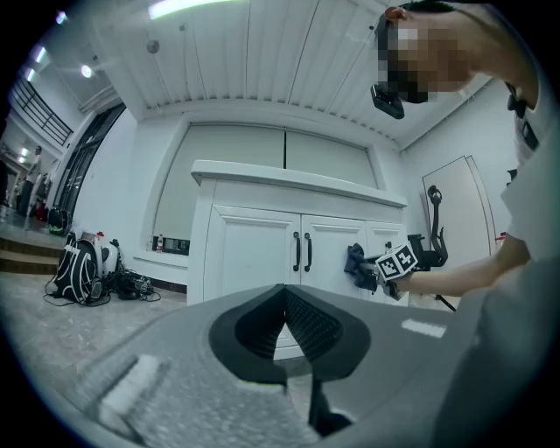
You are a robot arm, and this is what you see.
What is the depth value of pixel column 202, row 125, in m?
1.736 meters
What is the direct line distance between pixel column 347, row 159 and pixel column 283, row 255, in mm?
2353 millimeters
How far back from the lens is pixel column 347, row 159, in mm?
2054 millimeters
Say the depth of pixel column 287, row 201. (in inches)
16.9 inches
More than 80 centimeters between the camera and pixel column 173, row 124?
yes
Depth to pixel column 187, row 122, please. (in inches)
64.6 inches
